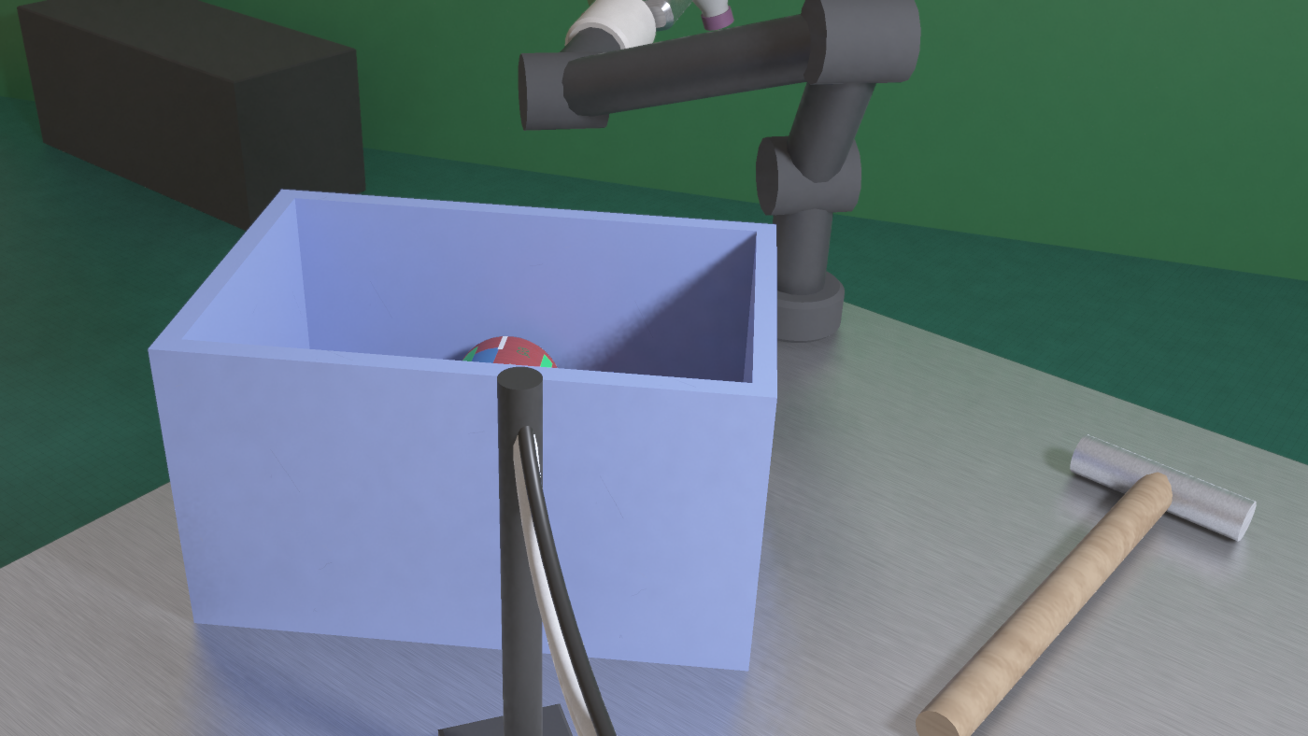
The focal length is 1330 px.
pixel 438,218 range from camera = 0.80 metres.
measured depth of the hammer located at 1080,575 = 0.75 metres.
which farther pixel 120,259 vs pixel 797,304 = Pixel 120,259.
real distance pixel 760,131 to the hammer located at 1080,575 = 2.80 metres.
